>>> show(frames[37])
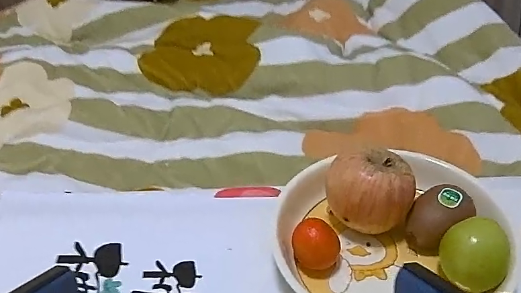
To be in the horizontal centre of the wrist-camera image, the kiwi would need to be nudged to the left.
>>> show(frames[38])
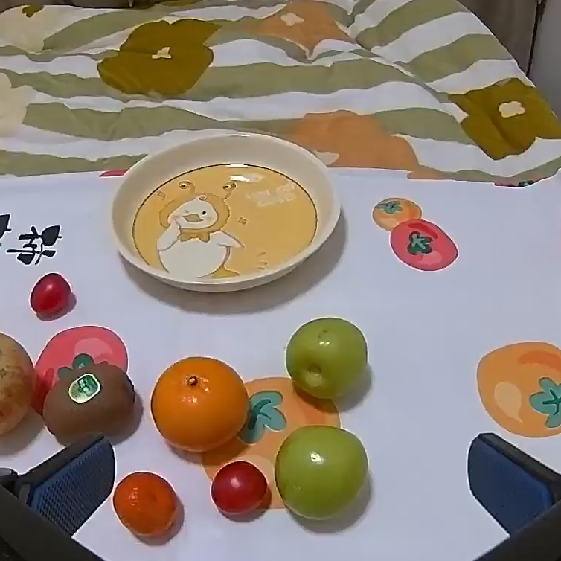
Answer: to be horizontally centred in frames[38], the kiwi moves right.
